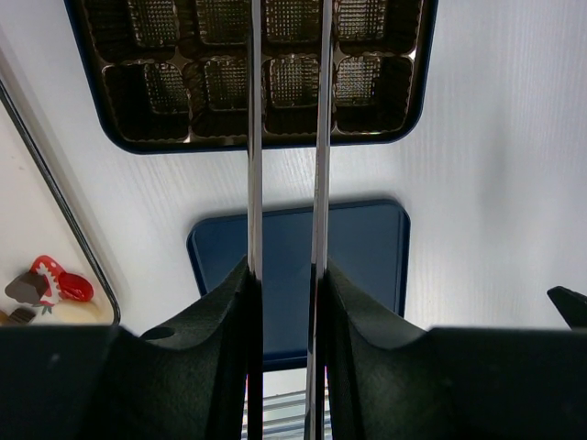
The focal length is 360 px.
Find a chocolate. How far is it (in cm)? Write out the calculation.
Position in the image: (27, 289)
Opposite edges: (19, 302), (35, 273)
Size in the image = √((35 − 19)² + (302 − 273)²) = 33 px
Real size ≈ 2.7 cm
Depth = focal length × real size / size in the image = 360 × 2.7 / 33 = 29.5 cm
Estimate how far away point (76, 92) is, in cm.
24.3
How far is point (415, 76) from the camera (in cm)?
19.8
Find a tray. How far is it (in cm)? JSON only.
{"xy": [166, 60], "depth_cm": 19.7}
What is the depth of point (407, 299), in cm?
35.1
